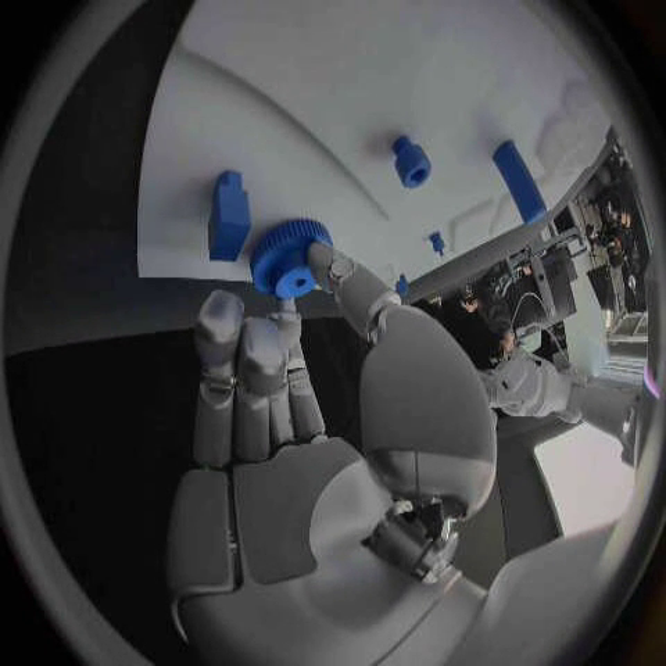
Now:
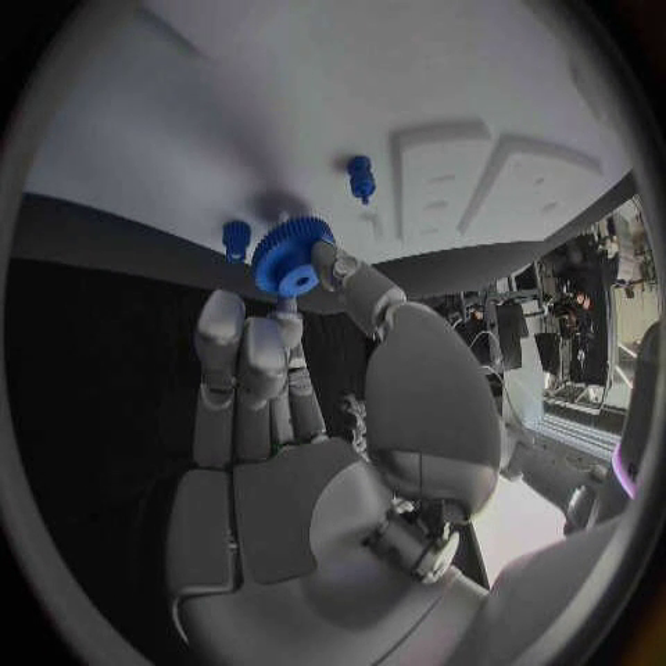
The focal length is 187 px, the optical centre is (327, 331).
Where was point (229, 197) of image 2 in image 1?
[368, 264]
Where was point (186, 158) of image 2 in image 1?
[357, 254]
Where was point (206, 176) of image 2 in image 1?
[361, 259]
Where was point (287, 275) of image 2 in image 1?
moved
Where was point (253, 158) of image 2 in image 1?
[387, 247]
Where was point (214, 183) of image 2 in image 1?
[364, 260]
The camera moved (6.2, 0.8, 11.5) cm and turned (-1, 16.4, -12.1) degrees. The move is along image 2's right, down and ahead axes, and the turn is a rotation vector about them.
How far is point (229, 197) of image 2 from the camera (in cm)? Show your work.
Same point in image 1: (368, 264)
Lens distortion: too large to triangulate
Estimated depth ≈ 9.8 cm
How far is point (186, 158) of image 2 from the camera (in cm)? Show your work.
Same point in image 1: (357, 254)
Lens distortion: too large to triangulate
Estimated depth ≈ 6.2 cm
